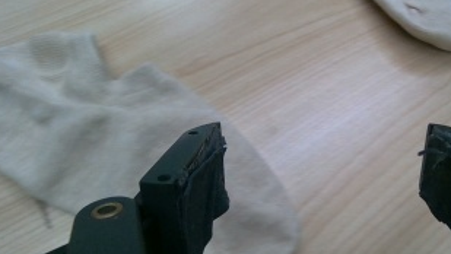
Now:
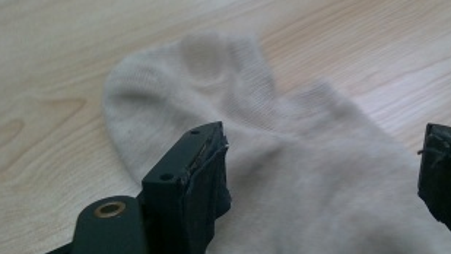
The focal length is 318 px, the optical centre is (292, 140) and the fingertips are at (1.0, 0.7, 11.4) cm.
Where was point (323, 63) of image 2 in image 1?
[158, 53]
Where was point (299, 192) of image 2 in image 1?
[119, 149]
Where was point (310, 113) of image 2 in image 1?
[135, 89]
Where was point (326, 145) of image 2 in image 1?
[147, 112]
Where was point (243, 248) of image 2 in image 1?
[76, 197]
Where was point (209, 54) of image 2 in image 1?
[54, 50]
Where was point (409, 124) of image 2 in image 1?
[227, 94]
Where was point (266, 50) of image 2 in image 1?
[110, 45]
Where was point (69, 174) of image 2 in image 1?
out of view
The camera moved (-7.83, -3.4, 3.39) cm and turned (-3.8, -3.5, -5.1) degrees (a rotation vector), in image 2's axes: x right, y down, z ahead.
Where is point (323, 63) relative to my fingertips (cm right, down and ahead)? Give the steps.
In image 1: (158, 53)
Lens distortion: small
Without the rotation = (158, 53) rotated by (3.8, 3.5, 5.1) degrees = (187, 21)
Shift in x = 187 - 323 = -136 px
Pixels from centre = 187 - 292 = -105 px
Depth = (focal length * move right - pixels from centre * move ahead) / shift = (318 * (-7.83) - (-105) * 3.39) / (-136) = (-2489.94 - (-355.95)) / (-136) = -2133.99 / (-136) = 15.7 cm
Right of the camera = (x - centre x) * depth / focal length = (323 - 292) * 15.7 / 318 = 1.5 cm
Down from the camera = (y - centre y) * depth / focal length = (63 - 140) * 15.7 / 318 = -3.8 cm
Offset = (right, down, depth) - fingertips = (1.5, -3.8, 15.7) - (1.0, 0.7, 11.4) = (0.5, -4.5, 4.3) cm
Between the fingers? no
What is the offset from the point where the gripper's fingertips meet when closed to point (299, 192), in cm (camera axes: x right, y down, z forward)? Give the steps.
In image 1: (119, 149)
Lens distortion: small
Without the rotation = (119, 149) rotated by (3.8, 3.5, 5.1) degrees = (144, 114)
Shift in x = 144 - 299 = -155 px
Pixels from centre = 144 - 292 = -148 px
Depth = (focal length * move right - pixels from centre * move ahead) / shift = (318 * (-7.83) - (-148) * 3.39) / (-155) = (-2489.94 - (-501.72)) / (-155) = -1988.22 / (-155) = 12.8 cm
Right of the camera = (x - centre x) * depth / focal length = (299 - 292) * 12.8 / 318 = 0.3 cm
Down from the camera = (y - centre y) * depth / focal length = (192 - 140) * 12.8 / 318 = 2.1 cm
Offset = (right, down, depth) - fingertips = (0.3, 2.1, 12.8) - (1.0, 0.7, 11.4) = (-0.7, 1.4, 1.4) cm
Between the fingers? maybe
